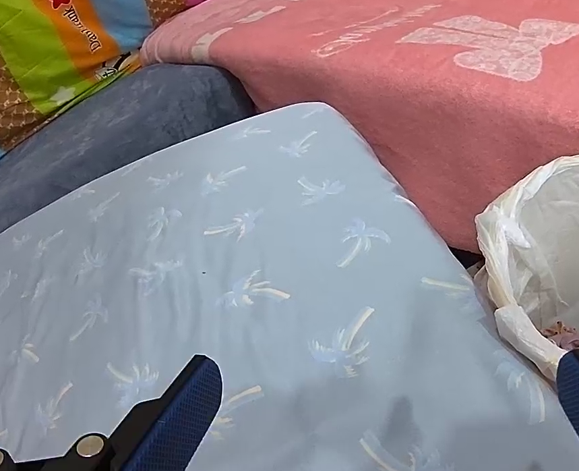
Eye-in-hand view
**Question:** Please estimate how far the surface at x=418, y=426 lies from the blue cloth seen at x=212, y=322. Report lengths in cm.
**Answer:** 16.6cm

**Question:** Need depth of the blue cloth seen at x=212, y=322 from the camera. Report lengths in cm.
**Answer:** 30.3cm

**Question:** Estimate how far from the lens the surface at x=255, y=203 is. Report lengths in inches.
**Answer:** 15.7in

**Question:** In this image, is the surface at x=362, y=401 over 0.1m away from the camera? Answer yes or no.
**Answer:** yes

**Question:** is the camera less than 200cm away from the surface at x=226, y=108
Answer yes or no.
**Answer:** yes

